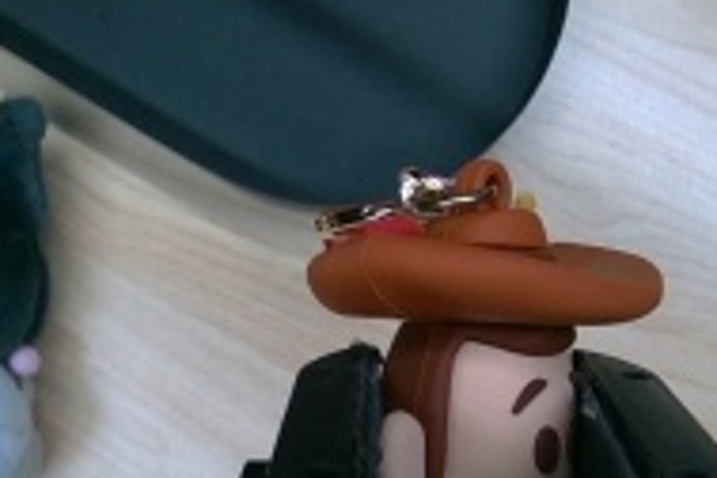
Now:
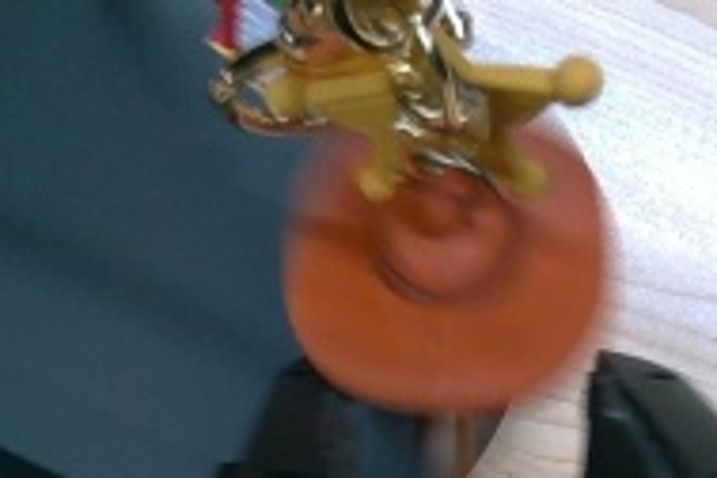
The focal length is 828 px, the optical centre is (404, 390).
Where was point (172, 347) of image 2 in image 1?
[284, 35]
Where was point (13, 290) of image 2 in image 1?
out of view
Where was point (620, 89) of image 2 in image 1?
out of view
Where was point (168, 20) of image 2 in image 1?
out of view
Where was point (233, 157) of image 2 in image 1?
out of view
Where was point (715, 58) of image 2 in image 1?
out of view
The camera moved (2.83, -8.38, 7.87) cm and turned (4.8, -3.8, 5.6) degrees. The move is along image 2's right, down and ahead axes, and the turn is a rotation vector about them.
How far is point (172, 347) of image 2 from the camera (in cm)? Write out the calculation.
Same point in image 1: (284, 35)
Lens distortion: small
With the camera's turn undone = (284, 35) rotated by (-4.8, 3.8, -5.6) degrees = (313, 127)
Parallax in y = 127 - 347 = -220 px
Pixels from centre = 127 - 390 = -263 px
Depth = (focal length * move down - pixels from centre * move ahead) / parallax = (828 * (-8.38) - (-263) * 7.87) / (-220) = (-6938.64 - (-2069.81)) / (-220) = -4868.83 / (-220) = 22.1 cm
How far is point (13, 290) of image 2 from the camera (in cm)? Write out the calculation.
Same point in image 1: out of view, so can't triangulate
Estimated depth ~ 22.0 cm
